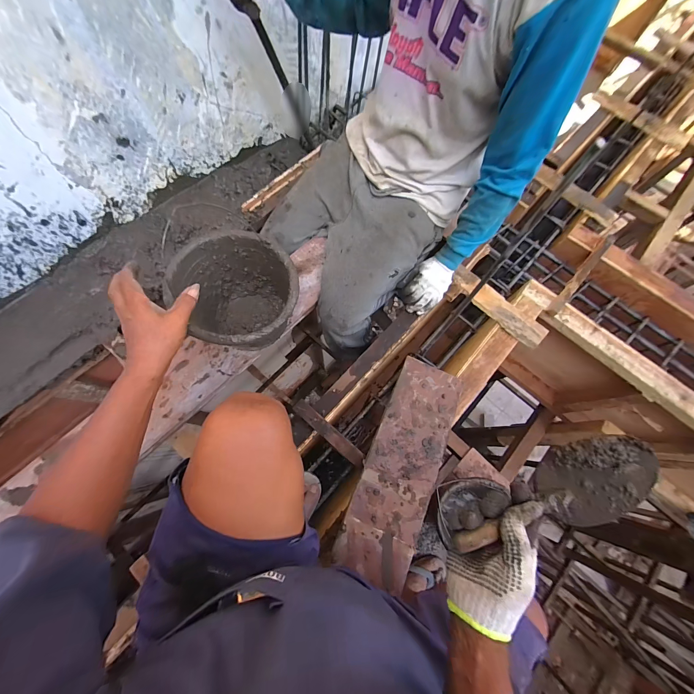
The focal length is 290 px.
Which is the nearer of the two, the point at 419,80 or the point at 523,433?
the point at 419,80

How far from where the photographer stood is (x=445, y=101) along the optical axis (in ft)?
1.712

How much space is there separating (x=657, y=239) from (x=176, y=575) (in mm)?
2098

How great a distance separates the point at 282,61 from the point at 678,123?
1.370 metres

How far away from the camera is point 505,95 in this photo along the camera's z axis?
0.467 metres

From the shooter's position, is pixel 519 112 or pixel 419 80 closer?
pixel 519 112

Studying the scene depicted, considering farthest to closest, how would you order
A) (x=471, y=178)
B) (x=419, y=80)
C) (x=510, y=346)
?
1. (x=510, y=346)
2. (x=471, y=178)
3. (x=419, y=80)

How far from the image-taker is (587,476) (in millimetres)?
366

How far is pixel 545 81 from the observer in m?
0.422

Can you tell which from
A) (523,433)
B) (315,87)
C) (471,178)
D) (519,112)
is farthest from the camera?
(523,433)

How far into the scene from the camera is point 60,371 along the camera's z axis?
2.282ft

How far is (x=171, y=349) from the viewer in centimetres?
38.8

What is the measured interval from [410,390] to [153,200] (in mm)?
884

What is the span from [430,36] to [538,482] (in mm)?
703

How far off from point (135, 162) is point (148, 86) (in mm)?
172

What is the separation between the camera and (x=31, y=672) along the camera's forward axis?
155mm

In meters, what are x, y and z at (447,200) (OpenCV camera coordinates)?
(0.237, -0.346, 0.689)

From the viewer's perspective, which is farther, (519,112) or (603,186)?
(603,186)

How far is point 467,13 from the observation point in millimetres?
417

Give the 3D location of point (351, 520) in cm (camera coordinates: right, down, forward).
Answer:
(1.0, 34.2, 57.6)

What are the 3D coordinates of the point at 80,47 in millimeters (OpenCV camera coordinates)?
(-496, -556, 544)

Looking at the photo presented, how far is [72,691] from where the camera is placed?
15.9 centimetres

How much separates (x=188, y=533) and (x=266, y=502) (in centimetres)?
9.1
